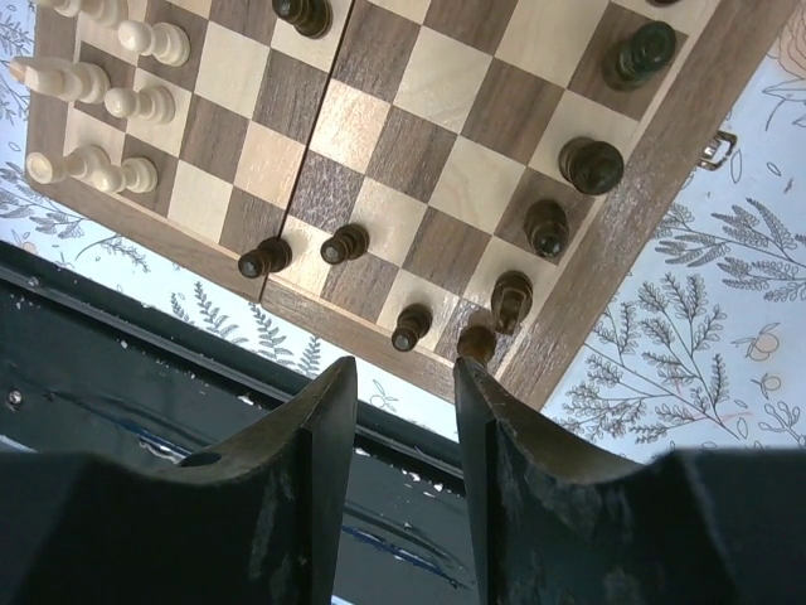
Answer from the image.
How is the dark brown pawn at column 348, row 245 positioned relative to the gripper's fingertips? Answer with x, y, z in millimeters, where the camera axes are x right, y down, z forward.
(-23, -45, 53)

